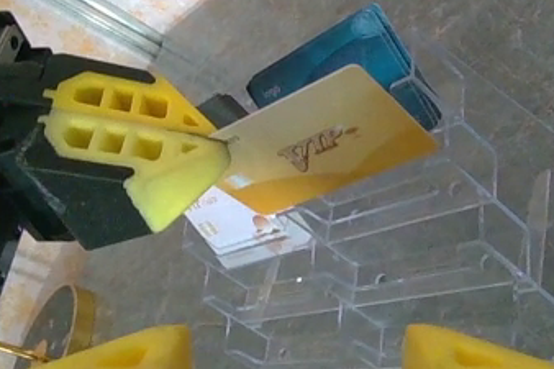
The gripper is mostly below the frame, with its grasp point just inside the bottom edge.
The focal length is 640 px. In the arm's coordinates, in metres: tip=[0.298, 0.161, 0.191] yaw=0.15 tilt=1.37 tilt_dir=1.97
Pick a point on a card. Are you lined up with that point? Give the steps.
Card: pixel (340, 132)
Where the gripper would land if lowered straight down: below the picture
Gap right in the picture ≈ -0.045 m
Gap up in the picture ≈ 0.115 m
Picture right, in the arm's axes = (cos(yaw), sin(yaw)) = (cos(0.15), sin(0.15)) = (0.989, 0.149)
Picture up, in the arm's axes = (-sin(yaw), cos(yaw)) = (-0.149, 0.989)
Move = gap right × picture right + gap up × picture up = -0.045 × (0.989, 0.149) + 0.115 × (-0.149, 0.989) = (-0.062, 0.107) m
Target = tip + move = (0.298, 0.161) + (-0.062, 0.107) = (0.236, 0.268) m
Length of the move = √((-0.062)² + 0.107²) = 0.124 m
Lined up (within 0.02 m)? 0.124 ≥ 0.02, so no
